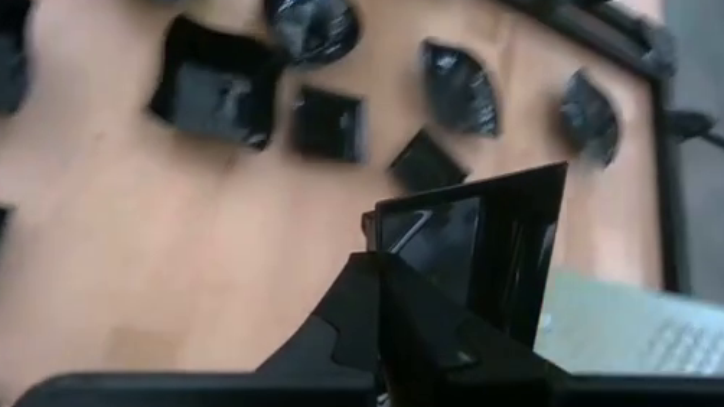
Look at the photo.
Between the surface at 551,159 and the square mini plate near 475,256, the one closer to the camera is the square mini plate near 475,256.
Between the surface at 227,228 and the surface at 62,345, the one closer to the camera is the surface at 62,345.
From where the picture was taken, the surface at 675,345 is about 286 mm away.
